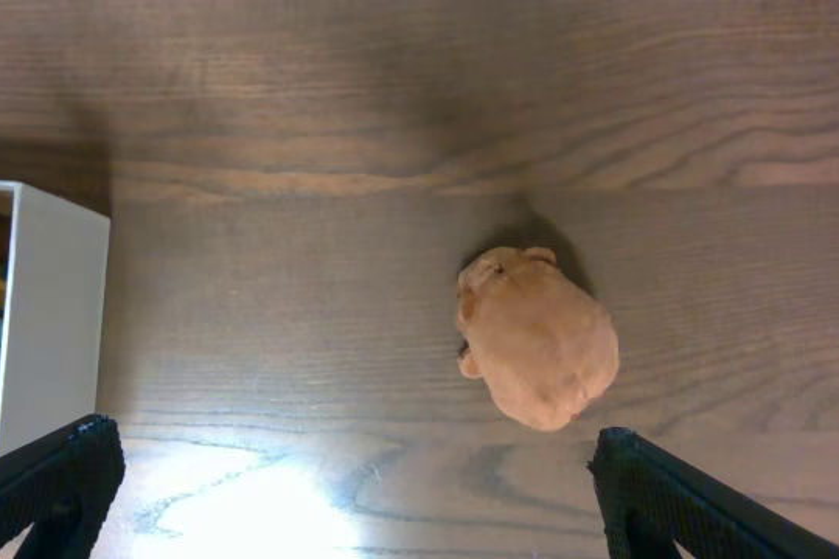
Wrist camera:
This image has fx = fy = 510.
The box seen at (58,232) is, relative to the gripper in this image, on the left.
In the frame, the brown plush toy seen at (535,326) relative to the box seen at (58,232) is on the right.
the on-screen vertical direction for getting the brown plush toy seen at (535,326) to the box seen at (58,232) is up
